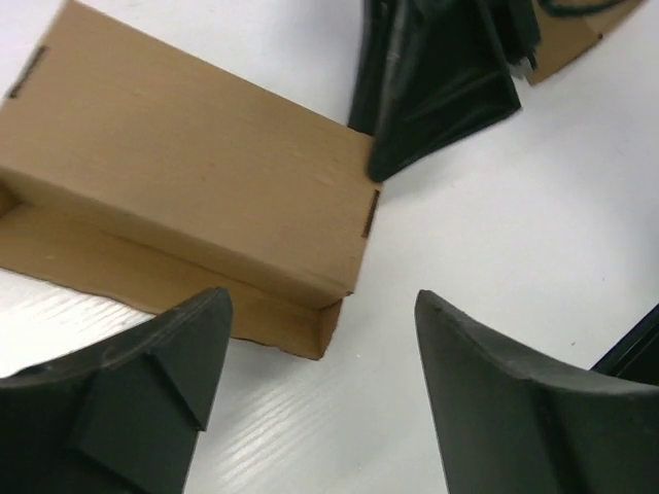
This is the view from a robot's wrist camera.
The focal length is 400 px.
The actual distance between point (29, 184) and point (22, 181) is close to 0.3 centimetres.
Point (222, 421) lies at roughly 23.1 centimetres from the camera.
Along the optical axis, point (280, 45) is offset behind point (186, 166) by 8.7 centimetres.
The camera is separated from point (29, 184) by 18.3 centimetres.
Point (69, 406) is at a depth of 6.2 centimetres.
